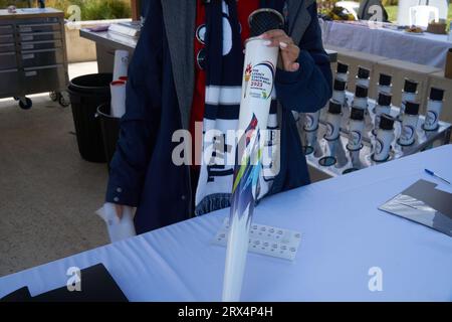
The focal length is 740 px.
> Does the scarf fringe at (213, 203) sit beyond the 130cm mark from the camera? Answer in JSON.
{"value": true}
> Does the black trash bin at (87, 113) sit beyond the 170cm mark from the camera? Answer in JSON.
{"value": true}
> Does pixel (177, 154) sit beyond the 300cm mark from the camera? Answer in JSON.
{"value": false}
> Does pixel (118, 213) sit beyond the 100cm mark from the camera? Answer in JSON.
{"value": true}
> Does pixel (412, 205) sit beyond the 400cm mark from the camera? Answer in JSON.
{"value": false}
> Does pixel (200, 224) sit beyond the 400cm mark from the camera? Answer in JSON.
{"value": false}
